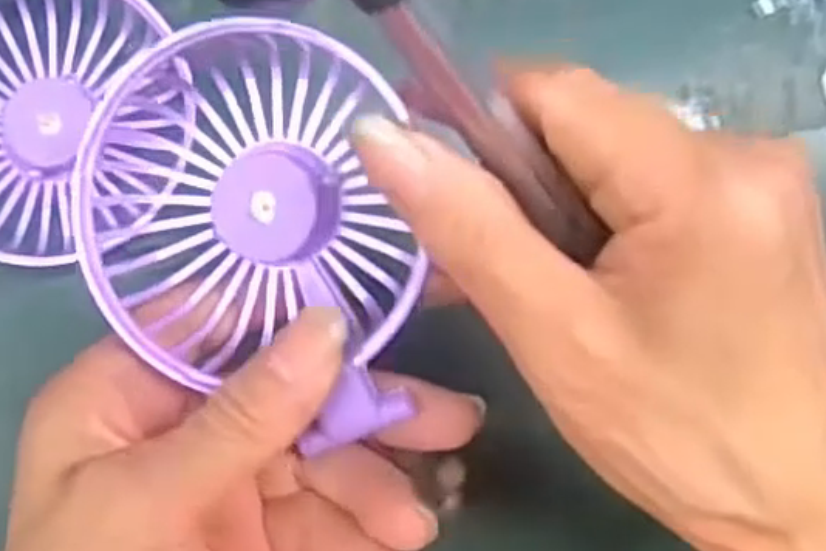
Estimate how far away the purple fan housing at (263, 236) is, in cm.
26.2
